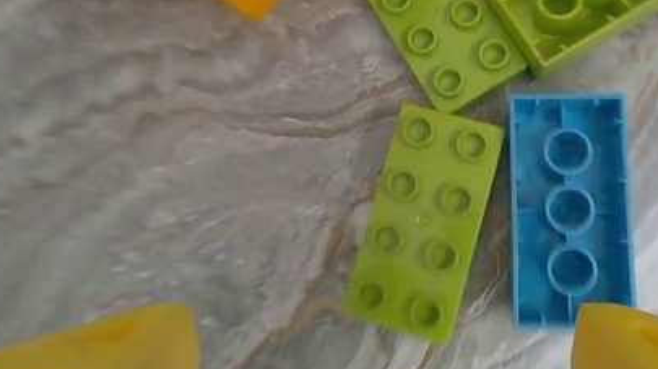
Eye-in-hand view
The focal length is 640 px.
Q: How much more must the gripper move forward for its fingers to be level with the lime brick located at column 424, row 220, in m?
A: roughly 0.081 meters
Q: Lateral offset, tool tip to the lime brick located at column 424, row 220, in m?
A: right: 0.012 meters
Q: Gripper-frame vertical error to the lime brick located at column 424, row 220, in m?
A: down: 0.038 meters
